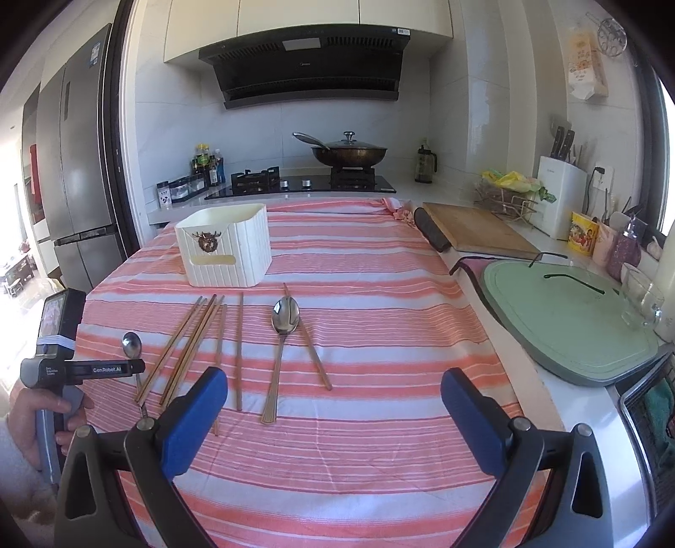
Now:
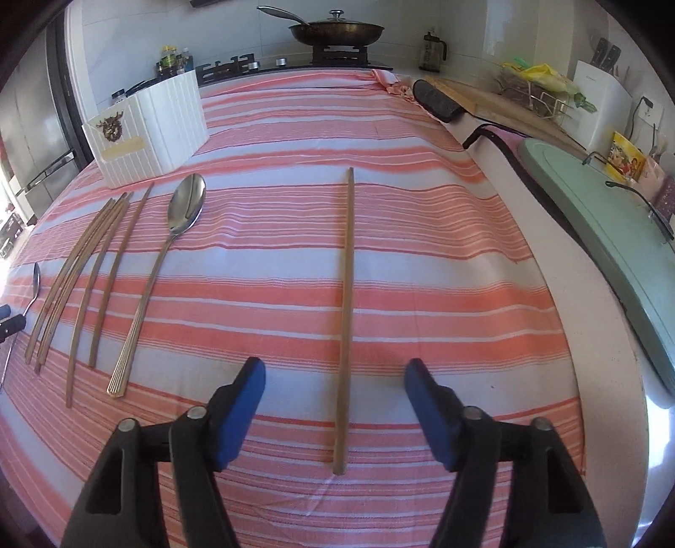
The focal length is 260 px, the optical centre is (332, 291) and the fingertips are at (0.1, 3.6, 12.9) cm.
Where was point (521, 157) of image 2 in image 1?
[480, 283]
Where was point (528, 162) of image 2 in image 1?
[483, 287]
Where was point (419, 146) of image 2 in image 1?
[422, 277]
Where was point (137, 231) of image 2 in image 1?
[246, 329]
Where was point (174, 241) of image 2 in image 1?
[285, 340]
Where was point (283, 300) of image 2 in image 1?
[364, 372]
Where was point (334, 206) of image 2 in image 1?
[379, 323]
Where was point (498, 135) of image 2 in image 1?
[469, 266]
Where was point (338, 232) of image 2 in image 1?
[384, 337]
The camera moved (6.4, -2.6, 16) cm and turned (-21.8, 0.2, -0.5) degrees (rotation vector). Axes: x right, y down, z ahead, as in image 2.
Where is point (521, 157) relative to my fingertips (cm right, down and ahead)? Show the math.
Same point in image 1: (480, 283)
Lens distortion: too large to triangulate
Depth by eye ≈ 14.5 cm
Right of the camera ≈ 15.0 cm
Down from the camera ≈ -10.7 cm
From the fingertips = (right, down, depth) - fingertips = (15.0, -10.7, 14.5) - (0.1, 3.6, 12.9) = (14.9, -14.3, 1.6) cm
Is that point where the fingertips would close? no
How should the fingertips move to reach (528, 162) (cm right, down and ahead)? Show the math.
Same point in image 1: (483, 287)
Lens distortion: too large to triangulate
Depth by eye ≈ 13.5 cm
Right of the camera ≈ 14.7 cm
Down from the camera ≈ -9.8 cm
From the fingertips = (right, down, depth) - fingertips = (14.7, -9.8, 13.5) - (0.1, 3.6, 12.9) = (14.6, -13.4, 0.6) cm
Is that point where the fingertips would close? no
